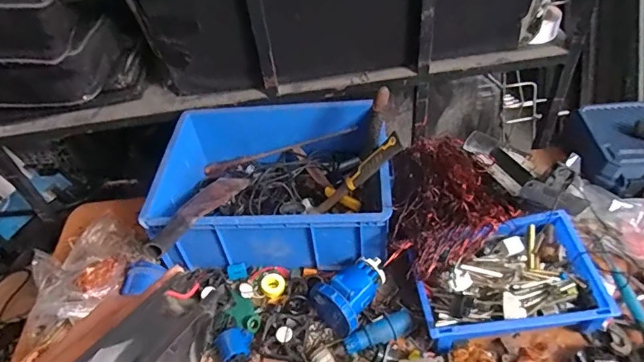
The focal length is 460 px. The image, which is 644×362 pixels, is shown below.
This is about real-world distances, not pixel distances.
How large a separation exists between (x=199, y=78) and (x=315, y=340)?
678 millimetres

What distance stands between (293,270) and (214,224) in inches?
7.90

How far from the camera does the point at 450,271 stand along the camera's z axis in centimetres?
83.3

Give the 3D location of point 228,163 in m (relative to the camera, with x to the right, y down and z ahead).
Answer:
(-0.241, -0.044, 1.170)

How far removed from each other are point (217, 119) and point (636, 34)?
1.524m

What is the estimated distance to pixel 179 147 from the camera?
40.27 inches

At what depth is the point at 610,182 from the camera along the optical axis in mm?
974

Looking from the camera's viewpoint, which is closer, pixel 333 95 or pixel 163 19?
pixel 163 19

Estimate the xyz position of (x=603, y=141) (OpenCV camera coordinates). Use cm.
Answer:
(62.3, -8.7, 102.6)

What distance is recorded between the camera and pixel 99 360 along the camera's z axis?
0.593 feet

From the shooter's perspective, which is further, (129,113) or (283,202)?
(129,113)

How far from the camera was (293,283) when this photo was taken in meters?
0.920

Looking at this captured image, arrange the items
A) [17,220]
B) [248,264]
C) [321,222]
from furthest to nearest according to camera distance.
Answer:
1. [17,220]
2. [248,264]
3. [321,222]

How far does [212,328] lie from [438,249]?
1.488ft

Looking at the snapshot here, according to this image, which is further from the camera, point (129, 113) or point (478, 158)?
point (129, 113)

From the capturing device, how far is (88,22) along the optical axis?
1.010m

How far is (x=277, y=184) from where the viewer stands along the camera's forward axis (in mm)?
1039

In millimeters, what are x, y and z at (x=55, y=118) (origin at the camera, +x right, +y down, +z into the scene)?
(-643, -151, 1090)

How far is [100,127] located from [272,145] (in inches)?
16.54

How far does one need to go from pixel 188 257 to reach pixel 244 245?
0.379ft

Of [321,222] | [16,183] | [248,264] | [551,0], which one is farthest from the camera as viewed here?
[16,183]

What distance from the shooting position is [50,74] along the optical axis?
36.65 inches

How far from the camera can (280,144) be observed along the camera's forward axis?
1148 millimetres
